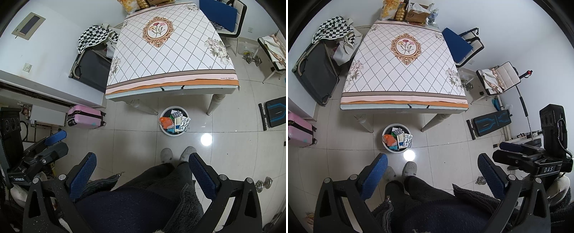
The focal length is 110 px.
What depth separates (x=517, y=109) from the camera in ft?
5.517

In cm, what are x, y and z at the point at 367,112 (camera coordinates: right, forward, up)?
(-31.2, 44.9, 4.1)

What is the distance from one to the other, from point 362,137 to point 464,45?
5.031ft

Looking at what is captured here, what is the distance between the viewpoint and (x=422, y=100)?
20.37 inches

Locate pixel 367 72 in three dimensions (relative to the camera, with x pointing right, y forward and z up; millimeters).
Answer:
(-331, 445, 242)

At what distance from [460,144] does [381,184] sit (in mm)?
1061

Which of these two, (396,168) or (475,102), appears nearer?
(396,168)

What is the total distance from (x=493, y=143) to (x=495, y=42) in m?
1.717

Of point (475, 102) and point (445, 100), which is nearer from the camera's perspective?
point (445, 100)

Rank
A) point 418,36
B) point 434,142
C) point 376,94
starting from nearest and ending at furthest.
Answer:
point 376,94 < point 418,36 < point 434,142

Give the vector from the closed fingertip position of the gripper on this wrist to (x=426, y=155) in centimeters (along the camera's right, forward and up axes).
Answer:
(-7.3, 104.1, -34.7)

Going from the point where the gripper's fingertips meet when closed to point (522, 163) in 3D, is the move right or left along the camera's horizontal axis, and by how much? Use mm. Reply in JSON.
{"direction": "right", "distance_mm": 111}

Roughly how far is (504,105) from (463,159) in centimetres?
154.9

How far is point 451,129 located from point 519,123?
146.2 cm

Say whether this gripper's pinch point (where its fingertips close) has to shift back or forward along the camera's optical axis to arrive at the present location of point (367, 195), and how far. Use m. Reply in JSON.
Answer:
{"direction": "back", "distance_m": 0.067}

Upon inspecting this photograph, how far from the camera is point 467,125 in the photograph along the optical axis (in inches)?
61.28

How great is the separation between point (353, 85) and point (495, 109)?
2407mm

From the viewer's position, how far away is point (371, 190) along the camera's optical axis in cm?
7.1

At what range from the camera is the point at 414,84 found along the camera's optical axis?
1.732 ft

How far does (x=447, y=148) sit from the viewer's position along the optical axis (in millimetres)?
1304

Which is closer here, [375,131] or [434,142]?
[375,131]

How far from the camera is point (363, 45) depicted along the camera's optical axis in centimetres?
47.5

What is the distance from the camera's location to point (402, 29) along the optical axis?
2.155 feet

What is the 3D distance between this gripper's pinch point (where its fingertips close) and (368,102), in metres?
0.414

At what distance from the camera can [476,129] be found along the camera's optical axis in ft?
5.118

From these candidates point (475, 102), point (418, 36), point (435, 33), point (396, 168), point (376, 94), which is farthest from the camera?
point (475, 102)

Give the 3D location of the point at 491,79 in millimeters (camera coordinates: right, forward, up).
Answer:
(874, 1400, 617)
